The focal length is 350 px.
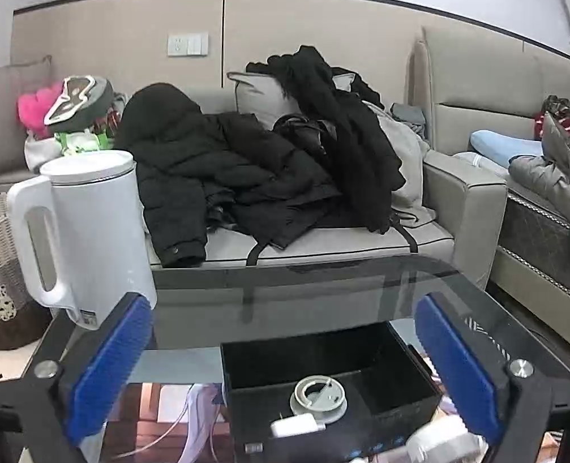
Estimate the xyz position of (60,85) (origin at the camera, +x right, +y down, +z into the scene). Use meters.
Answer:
(-0.900, -0.560, 1.084)

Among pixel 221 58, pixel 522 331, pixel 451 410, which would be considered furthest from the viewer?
pixel 221 58

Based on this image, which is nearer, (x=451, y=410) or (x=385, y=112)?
(x=451, y=410)

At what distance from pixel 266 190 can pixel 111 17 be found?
104.8cm

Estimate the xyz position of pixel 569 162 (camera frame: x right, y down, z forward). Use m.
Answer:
(0.853, -0.181, 0.765)

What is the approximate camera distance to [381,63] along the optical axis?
1391 millimetres

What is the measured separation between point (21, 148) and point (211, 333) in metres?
1.126

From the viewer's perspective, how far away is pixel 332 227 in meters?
0.958

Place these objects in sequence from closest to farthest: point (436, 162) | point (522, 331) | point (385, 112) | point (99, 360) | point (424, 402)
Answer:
point (99, 360)
point (424, 402)
point (522, 331)
point (436, 162)
point (385, 112)

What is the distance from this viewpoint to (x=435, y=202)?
3.377 feet

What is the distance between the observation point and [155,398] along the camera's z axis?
319 mm

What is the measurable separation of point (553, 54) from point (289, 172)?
81.75 inches

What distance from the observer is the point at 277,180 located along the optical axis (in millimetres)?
922

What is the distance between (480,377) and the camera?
0.069 metres

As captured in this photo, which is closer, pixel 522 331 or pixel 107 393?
pixel 107 393

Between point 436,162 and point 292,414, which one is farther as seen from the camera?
point 436,162

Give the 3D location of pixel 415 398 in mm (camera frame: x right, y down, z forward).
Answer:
(119, 157, 280)

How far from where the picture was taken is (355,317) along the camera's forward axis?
478 millimetres

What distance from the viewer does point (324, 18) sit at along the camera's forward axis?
1278 millimetres

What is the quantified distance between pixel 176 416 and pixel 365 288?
35.8 centimetres

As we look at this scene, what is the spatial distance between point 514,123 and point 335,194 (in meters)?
1.251

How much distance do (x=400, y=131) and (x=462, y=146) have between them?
1.871ft

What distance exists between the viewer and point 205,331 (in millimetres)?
438
